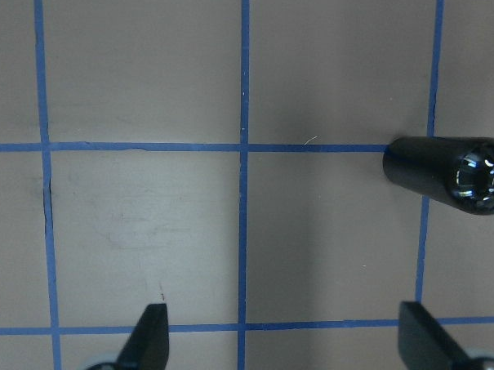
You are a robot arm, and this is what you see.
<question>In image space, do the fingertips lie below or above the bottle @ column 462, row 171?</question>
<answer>In the picture, the fingertips are below the bottle @ column 462, row 171.</answer>
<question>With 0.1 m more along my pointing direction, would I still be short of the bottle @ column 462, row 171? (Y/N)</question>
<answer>Y.</answer>
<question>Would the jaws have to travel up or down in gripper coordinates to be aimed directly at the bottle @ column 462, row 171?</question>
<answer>The gripper should go up.</answer>
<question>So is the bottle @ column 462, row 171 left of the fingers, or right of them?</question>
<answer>Pretty sure it's right.</answer>
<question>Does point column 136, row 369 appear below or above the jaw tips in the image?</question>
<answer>In the image, point column 136, row 369 is below the jaw tips.</answer>
